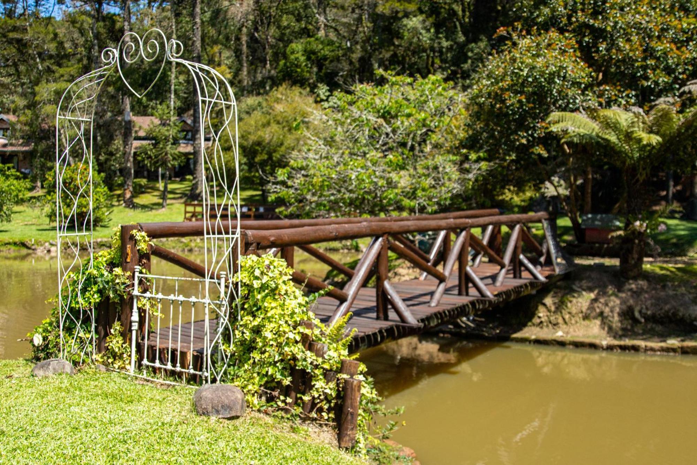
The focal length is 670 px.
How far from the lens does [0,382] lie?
18.5 ft

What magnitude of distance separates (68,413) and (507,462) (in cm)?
435

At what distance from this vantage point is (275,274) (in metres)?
5.34

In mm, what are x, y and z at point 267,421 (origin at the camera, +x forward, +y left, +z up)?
(5082, 616, -1436)

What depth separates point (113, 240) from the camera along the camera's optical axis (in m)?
6.22

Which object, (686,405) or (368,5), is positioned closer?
(686,405)

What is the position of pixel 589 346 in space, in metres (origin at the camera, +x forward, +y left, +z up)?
(11.45, -4.12, -1.96)

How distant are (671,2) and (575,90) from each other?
10.3ft

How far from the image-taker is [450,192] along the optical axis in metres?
14.7

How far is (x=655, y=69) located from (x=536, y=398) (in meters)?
8.47

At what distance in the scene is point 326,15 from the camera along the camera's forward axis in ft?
128

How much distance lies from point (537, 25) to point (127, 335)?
13025 mm

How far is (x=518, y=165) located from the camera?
1565cm

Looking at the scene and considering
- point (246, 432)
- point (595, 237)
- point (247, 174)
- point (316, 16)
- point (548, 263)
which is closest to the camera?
point (246, 432)

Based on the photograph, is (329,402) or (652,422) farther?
(652,422)

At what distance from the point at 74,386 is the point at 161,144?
30.5m

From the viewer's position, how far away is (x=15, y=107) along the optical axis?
36.5m

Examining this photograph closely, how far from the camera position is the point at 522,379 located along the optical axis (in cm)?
980

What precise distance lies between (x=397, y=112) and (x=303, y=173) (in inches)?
98.7

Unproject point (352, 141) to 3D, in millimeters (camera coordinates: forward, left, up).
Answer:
(15055, -90, 2040)

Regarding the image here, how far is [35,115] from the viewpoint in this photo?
34531 millimetres

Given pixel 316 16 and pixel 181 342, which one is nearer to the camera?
pixel 181 342

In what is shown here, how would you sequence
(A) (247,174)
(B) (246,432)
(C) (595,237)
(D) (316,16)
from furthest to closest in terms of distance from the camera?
(D) (316,16) > (A) (247,174) > (C) (595,237) > (B) (246,432)
